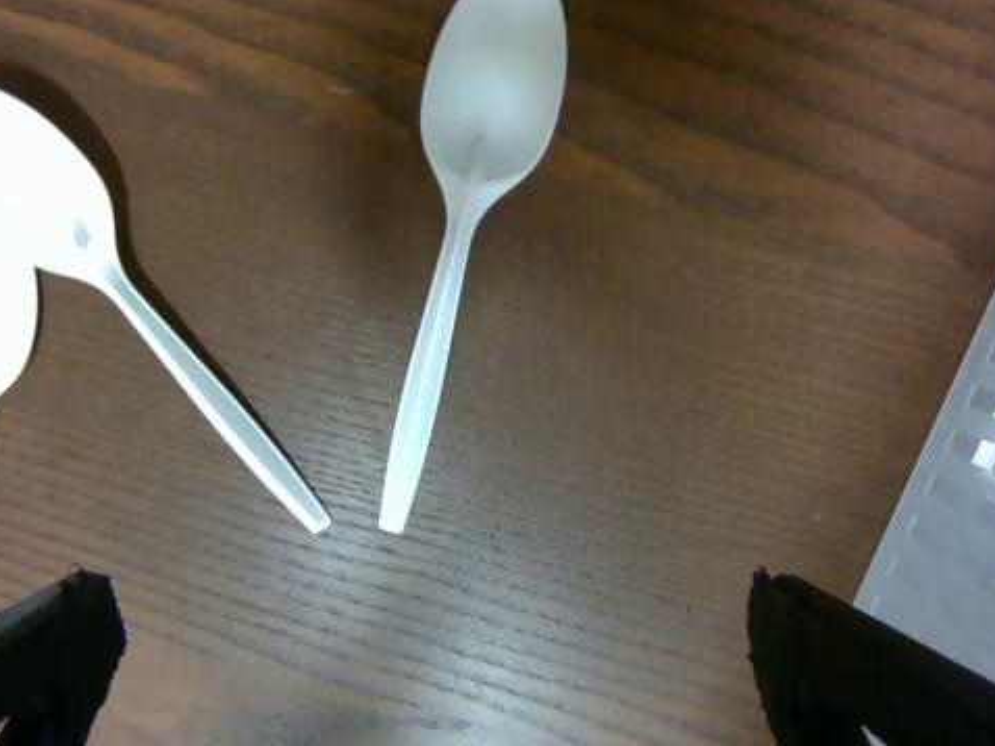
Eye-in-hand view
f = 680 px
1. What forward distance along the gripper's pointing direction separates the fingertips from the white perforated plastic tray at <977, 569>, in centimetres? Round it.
6 cm
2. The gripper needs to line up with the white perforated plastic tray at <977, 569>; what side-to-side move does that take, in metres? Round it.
0.15 m right
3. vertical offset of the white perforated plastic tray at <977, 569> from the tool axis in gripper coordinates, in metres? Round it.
0.05 m down
